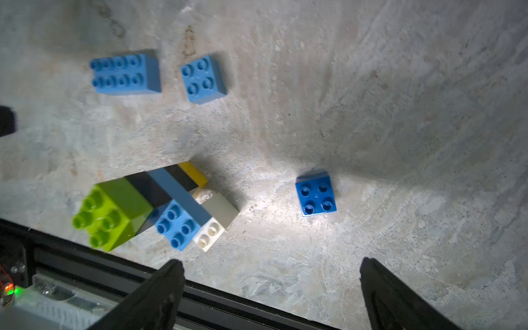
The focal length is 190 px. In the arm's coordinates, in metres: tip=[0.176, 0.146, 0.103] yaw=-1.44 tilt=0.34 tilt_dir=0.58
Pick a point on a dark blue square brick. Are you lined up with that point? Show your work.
Dark blue square brick: pixel (312, 186)
Going straight down, the gripper lands at: (284, 198)
Offset right in the picture ≈ 0.026 m
Offset up in the picture ≈ 0.019 m
Picture right, in the arm's axes = (cos(yaw), sin(yaw)) = (cos(-1.44), sin(-1.44)) = (0.130, -0.991)
Picture up, in the arm's axes = (-sin(yaw), cos(yaw)) = (0.991, 0.130)
Move = offset right × picture right + offset up × picture up = 0.026 × (0.130, -0.991) + 0.019 × (0.991, 0.130) = (0.022, -0.023) m
Target = tip + move = (0.176, 0.146) + (0.022, -0.023) = (0.198, 0.123) m
Distance to move = √(0.022² + (-0.023)²) = 0.032 m
Lined up (within 0.02 m)? 0.032 ≥ 0.02, so no
